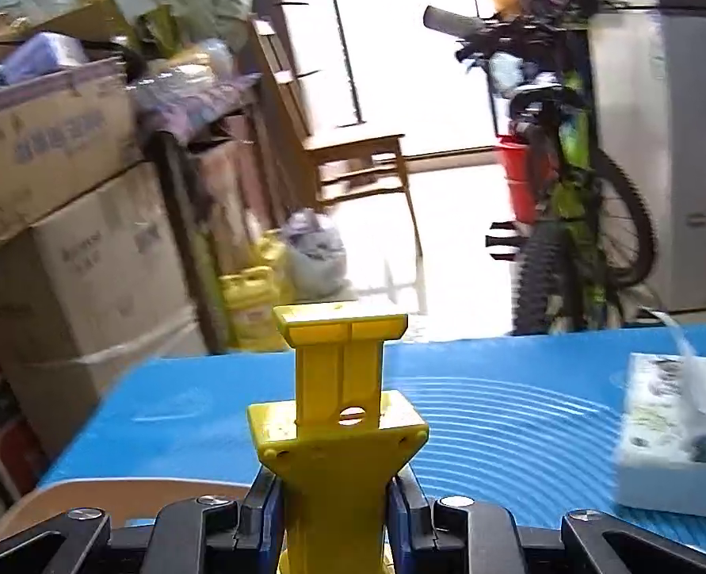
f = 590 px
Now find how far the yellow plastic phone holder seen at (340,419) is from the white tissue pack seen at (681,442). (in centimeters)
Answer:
About 32.8 cm, straight-line.
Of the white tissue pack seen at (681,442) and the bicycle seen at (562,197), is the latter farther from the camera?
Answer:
yes
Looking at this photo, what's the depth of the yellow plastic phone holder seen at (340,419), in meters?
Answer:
Roughly 0.113 m from the viewpoint.
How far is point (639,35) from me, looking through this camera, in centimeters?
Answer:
I'd say 128.2 cm.
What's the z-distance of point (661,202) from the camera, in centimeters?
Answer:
Close to 136.9 cm.
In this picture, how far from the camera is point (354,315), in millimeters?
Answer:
I'd say 108 mm.
